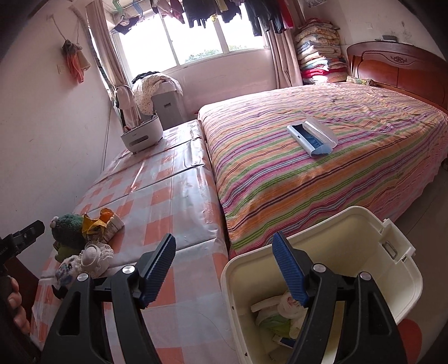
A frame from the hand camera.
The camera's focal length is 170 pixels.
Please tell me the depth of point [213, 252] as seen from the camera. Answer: 21 cm
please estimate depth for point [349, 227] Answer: 19 cm
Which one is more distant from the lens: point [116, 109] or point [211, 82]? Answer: point [211, 82]
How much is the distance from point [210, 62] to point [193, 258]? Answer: 277 cm
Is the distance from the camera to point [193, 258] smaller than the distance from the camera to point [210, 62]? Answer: yes
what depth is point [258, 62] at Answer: 216 cm
